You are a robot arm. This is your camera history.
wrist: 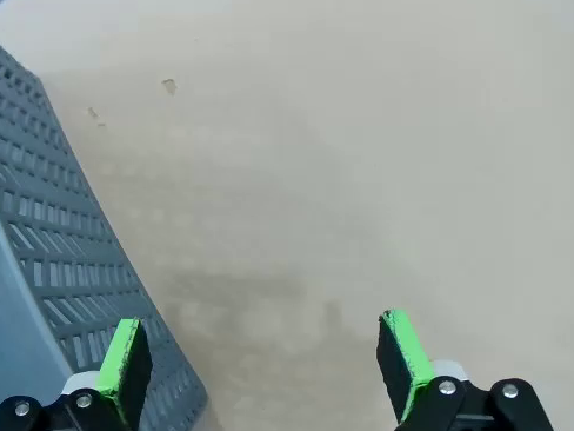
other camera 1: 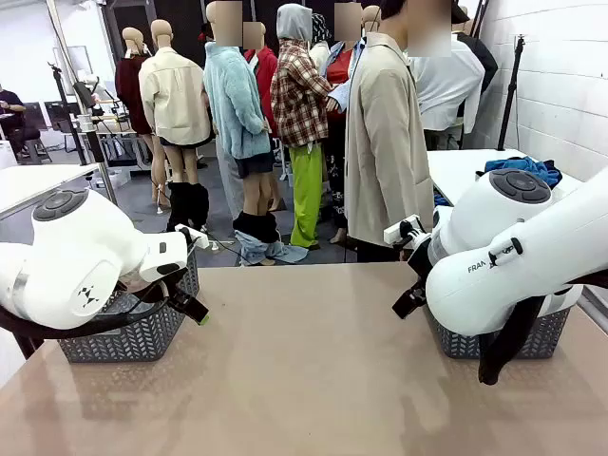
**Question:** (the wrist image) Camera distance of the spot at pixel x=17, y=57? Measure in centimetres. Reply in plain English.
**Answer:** Looks like 28.1cm.

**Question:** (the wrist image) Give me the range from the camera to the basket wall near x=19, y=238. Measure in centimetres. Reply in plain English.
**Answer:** It's about 14.5cm away.

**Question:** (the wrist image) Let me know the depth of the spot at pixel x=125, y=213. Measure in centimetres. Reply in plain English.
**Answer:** 26.2cm or so.

